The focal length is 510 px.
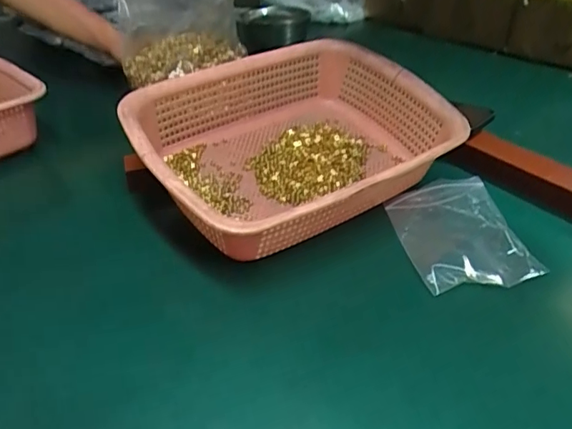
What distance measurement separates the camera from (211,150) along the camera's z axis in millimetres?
554

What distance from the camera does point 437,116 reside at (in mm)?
528

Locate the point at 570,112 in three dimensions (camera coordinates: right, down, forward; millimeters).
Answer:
(431, -154, 770)

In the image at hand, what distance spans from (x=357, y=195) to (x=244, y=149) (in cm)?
18.0

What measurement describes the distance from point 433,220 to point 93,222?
42.3 centimetres

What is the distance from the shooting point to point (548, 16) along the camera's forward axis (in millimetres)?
796

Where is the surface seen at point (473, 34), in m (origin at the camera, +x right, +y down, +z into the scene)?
(0.334, -0.320, 0.905)

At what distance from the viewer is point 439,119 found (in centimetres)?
52.5

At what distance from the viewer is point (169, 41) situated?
621mm

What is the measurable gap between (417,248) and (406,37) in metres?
0.726

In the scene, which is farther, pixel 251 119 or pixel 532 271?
pixel 251 119

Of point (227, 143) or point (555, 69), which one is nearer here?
point (227, 143)

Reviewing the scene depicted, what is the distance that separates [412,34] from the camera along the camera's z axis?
3.385ft

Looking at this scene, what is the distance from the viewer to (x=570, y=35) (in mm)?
778

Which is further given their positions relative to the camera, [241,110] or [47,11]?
[47,11]

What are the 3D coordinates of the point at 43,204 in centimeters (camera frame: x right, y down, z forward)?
(-30.3, -1.2, 63.7)

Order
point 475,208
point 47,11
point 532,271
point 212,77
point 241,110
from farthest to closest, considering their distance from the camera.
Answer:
1. point 47,11
2. point 241,110
3. point 212,77
4. point 475,208
5. point 532,271

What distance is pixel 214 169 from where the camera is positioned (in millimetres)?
524

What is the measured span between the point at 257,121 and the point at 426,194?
0.695 feet

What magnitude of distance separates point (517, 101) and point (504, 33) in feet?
0.389

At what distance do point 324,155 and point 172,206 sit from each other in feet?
0.567

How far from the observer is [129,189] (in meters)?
0.565

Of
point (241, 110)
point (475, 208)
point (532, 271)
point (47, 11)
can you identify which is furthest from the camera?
point (47, 11)
